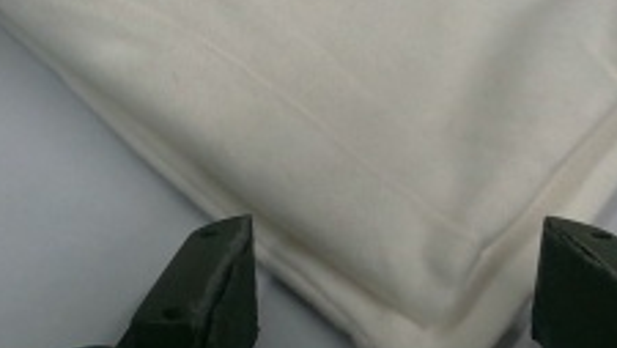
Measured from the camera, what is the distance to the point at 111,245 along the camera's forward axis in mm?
117

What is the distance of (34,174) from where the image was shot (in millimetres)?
126

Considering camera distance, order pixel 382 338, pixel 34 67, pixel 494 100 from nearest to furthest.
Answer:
1. pixel 382 338
2. pixel 494 100
3. pixel 34 67

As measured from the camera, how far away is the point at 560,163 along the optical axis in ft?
0.334

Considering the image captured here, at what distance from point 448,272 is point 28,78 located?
10.4cm

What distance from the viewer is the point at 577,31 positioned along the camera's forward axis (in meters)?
0.135

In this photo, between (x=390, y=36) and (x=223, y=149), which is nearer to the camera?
(x=223, y=149)

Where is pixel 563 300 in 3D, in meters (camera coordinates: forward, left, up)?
(0.081, -0.036, -0.018)

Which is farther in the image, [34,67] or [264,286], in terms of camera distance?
[34,67]

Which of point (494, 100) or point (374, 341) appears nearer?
point (374, 341)

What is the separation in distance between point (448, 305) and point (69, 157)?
0.084m

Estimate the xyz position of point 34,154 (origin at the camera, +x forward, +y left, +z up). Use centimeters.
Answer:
(12.8, 5.7, 0.4)

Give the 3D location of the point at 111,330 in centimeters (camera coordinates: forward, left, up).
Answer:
(10.8, 3.6, -2.9)

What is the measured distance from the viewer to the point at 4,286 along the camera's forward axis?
11.3 centimetres

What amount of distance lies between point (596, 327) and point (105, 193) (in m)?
0.094

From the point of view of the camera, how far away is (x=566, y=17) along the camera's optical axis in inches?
5.39

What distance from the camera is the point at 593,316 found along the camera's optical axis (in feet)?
0.244

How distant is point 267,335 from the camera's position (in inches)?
4.05

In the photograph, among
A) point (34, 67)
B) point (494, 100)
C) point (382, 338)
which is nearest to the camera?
point (382, 338)

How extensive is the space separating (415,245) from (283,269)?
0.071ft

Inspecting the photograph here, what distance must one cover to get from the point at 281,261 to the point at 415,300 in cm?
2.3

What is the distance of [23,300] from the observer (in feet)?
0.366

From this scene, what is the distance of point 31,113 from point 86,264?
40 millimetres
